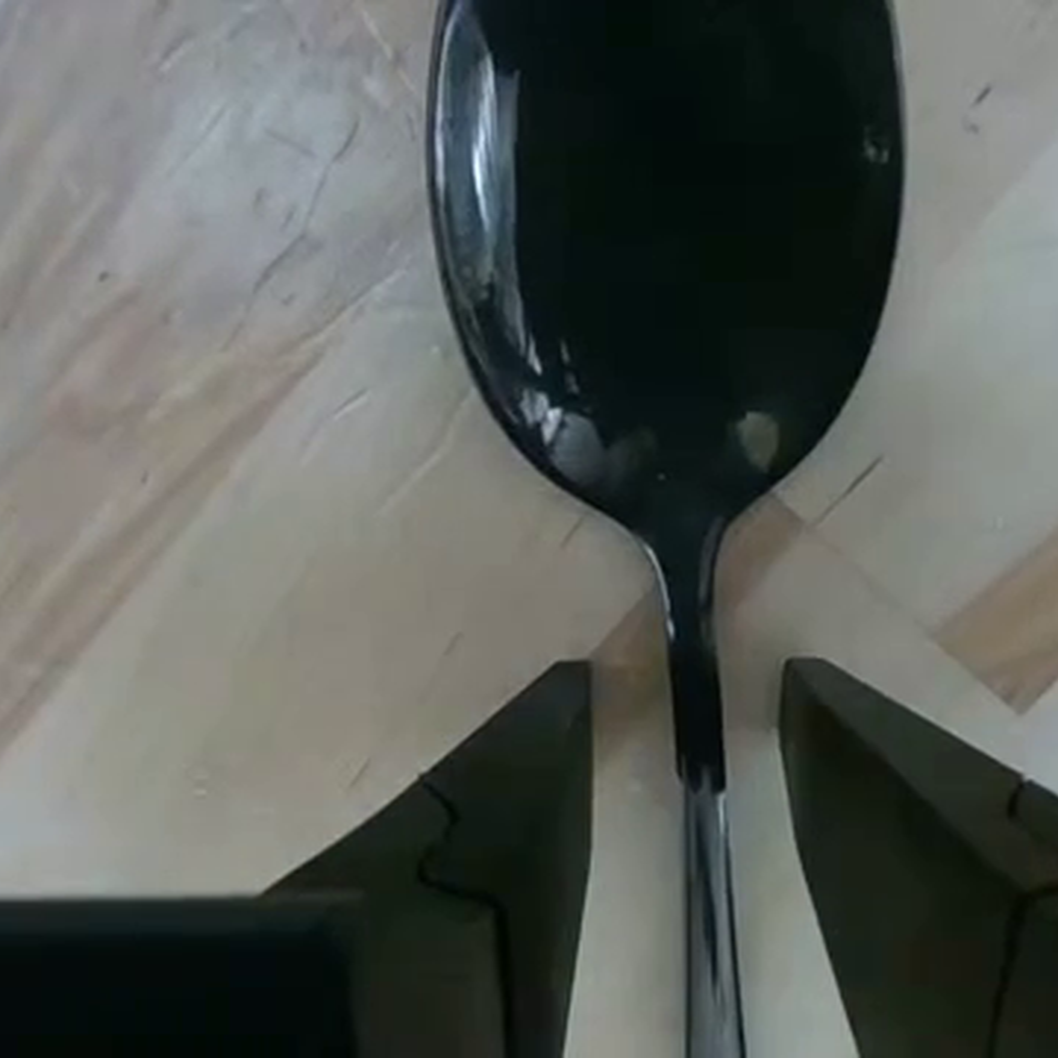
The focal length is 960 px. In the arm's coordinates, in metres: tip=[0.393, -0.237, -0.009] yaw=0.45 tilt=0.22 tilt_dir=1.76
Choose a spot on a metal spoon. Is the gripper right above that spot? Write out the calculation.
Metal spoon: at (665, 268)
Where the gripper would land: (699, 704)
Error right in the image ≈ -0.005 m
Error up in the image ≈ 0.047 m
Image right, in the arm's axes = (cos(yaw), sin(yaw)) = (cos(0.45), sin(0.45)) = (0.900, 0.435)
Image up, in the arm's axes = (-sin(yaw), cos(yaw)) = (-0.435, 0.900)
Move = error right * image right + error up * image up = -0.005 * (0.900, 0.435) + 0.047 * (-0.435, 0.900) = (-0.025, 0.040) m
Goal = tip + move = (0.393, -0.237) + (-0.025, 0.040) = (0.368, -0.197) m
Distance to move = sqrt((-0.025)^2 + 0.040^2) = 0.047 m
Lined up (within 0.02 m)? 0.047 >= 0.02, so no
